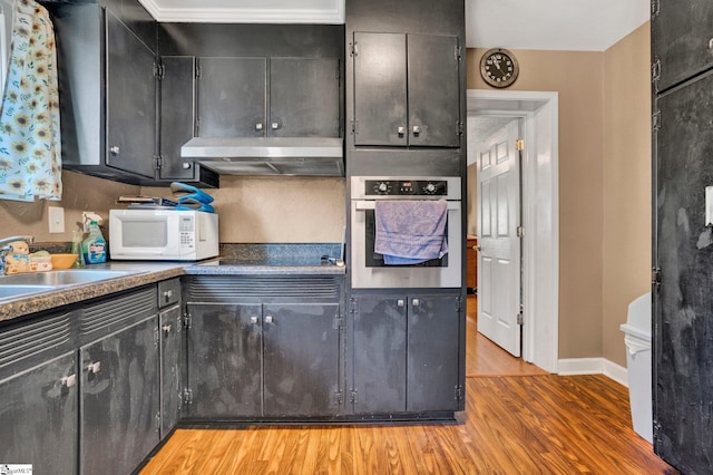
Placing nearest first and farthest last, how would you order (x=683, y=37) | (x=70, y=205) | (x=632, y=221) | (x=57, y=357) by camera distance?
1. (x=57, y=357)
2. (x=683, y=37)
3. (x=70, y=205)
4. (x=632, y=221)

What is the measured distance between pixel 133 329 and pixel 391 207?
1.30 metres

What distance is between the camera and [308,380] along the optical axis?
1.84 metres

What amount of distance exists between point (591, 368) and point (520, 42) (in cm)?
247

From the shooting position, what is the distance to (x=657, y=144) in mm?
1474

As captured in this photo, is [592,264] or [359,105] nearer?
[359,105]

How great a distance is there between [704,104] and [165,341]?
2.49 metres

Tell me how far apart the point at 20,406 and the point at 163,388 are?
2.50 feet

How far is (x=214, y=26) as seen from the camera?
2068 millimetres

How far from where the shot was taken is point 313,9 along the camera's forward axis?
2.04 metres

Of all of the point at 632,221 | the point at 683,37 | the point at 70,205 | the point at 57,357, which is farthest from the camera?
the point at 632,221

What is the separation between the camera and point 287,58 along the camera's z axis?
81.7 inches

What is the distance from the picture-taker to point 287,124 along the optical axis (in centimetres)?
208

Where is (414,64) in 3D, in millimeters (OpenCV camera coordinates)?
(324, -959, 1881)

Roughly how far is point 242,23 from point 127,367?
77.4 inches

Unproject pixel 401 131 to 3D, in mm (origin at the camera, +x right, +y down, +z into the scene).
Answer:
(249, -587, 1875)

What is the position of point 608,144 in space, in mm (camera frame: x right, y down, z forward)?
(1867, -688, 2516)

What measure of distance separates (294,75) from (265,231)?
1.04m

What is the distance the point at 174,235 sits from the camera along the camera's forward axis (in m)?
1.93

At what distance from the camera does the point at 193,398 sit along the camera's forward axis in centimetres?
182

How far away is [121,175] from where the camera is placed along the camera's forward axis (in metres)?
1.95

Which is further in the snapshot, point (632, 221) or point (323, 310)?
point (632, 221)
